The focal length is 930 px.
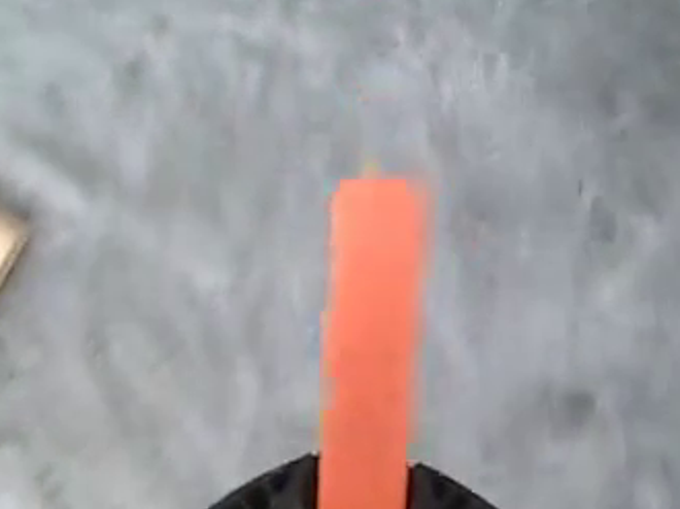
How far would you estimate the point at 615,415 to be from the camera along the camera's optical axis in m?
0.207

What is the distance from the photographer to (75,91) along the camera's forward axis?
0.647ft

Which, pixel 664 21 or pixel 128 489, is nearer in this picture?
pixel 664 21

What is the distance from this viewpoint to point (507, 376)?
0.207 metres

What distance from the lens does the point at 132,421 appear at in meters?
0.219

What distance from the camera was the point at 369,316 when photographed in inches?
4.13

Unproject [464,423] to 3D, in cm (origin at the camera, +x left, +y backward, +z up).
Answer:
(-2.9, -21.2, -3.9)

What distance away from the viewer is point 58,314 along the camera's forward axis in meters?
0.212

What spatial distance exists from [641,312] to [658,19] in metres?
0.061

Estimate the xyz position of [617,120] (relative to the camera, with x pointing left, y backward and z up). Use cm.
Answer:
(-5.6, -18.9, 2.7)

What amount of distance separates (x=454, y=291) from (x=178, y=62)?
7.3 centimetres

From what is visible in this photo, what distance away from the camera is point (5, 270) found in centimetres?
20.6

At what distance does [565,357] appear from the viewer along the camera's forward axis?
204mm

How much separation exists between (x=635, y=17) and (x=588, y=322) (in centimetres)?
6.4

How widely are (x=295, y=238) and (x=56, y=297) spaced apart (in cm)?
5.5

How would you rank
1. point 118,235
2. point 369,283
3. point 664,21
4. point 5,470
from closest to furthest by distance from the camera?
1. point 369,283
2. point 664,21
3. point 118,235
4. point 5,470

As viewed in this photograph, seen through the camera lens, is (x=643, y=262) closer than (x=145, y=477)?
Yes

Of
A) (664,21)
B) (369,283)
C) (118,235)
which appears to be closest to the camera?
(369,283)

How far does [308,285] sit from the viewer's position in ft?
0.674

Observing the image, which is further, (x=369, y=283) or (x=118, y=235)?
(x=118, y=235)

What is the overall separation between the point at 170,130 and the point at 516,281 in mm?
79

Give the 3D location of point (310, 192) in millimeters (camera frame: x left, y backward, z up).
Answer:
(6, -199, 13)

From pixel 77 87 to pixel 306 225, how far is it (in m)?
0.053
